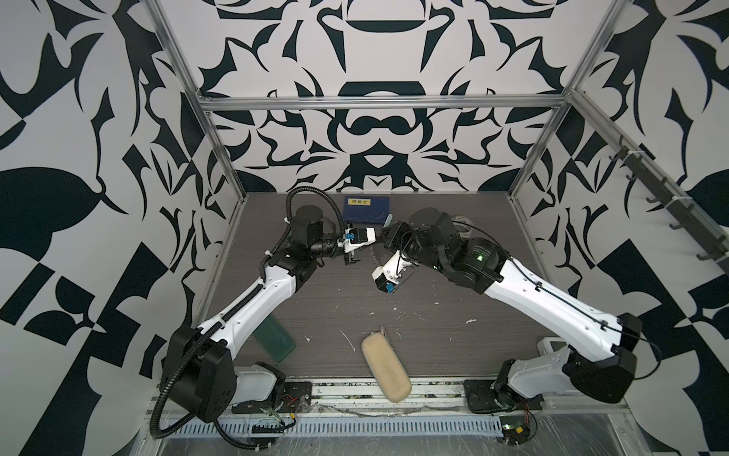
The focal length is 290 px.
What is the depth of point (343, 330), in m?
0.871
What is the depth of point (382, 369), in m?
0.766
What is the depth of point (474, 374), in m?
0.797
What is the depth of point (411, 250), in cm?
56.8
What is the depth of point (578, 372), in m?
0.448
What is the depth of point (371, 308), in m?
0.911
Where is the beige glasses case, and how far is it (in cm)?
(386, 366), 76.6 cm
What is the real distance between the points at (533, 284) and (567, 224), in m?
0.665
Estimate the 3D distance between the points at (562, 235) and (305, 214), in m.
0.876
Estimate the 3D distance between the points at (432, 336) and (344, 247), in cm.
42.5
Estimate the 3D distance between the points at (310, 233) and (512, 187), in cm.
101.5
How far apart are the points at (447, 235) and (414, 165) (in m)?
0.738
